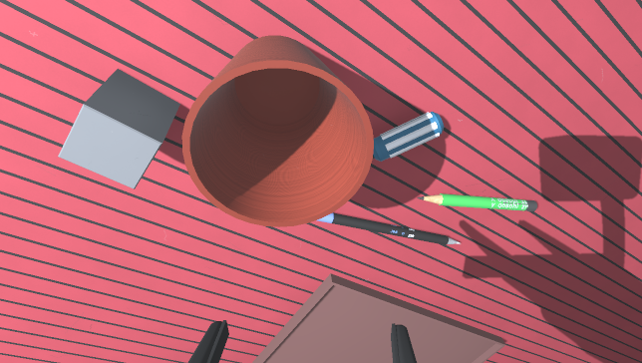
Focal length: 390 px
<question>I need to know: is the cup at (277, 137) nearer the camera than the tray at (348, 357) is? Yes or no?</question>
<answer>yes</answer>
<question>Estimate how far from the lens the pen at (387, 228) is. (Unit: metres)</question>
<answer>0.315</answer>
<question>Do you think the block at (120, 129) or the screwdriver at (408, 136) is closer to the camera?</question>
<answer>block</answer>
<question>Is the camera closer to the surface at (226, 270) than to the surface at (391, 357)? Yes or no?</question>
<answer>yes</answer>
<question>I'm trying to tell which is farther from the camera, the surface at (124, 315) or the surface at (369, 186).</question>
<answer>surface at (124, 315)</answer>
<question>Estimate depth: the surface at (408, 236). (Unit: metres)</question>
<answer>0.322</answer>
